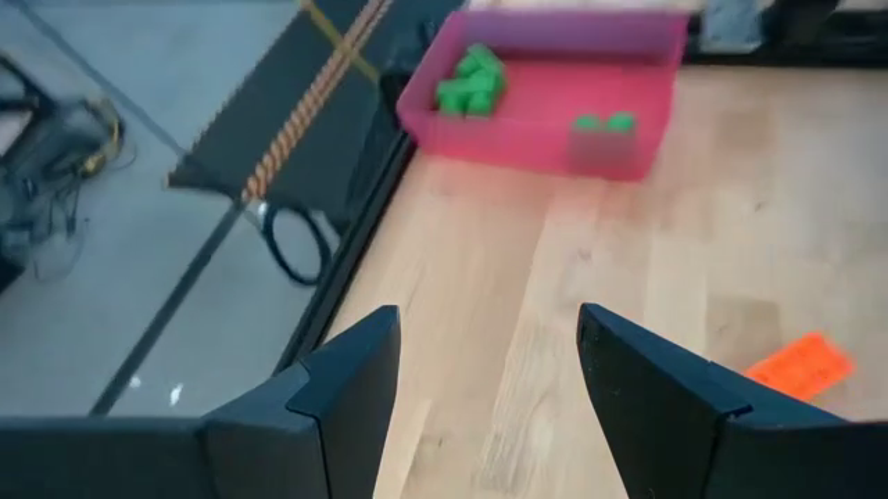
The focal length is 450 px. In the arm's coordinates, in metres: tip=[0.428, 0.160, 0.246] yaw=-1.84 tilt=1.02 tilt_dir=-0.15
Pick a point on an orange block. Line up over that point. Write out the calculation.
Orange block: pixel (809, 366)
Spot straight below the gripper: below the image
Error right in the image ≈ 0.186 m
Error up in the image ≈ 0.068 m
Image right, in the arm's axes = (cos(yaw), sin(yaw)) = (cos(-1.84), sin(-1.84)) = (-0.266, -0.964)
Image up, in the arm's axes = (-sin(yaw), cos(yaw)) = (0.964, -0.266)
Move = error right × image right + error up × image up = 0.186 × (-0.266, -0.964) + 0.068 × (0.964, -0.266) = (0.016, -0.197) m
Goal = tip + move = (0.428, 0.160) + (0.016, -0.197) = (0.444, -0.037) m
Distance to move = √(0.016² + (-0.197)²) = 0.198 m
Already lined up (within 0.02 m)? 0.198 ≥ 0.02, so no
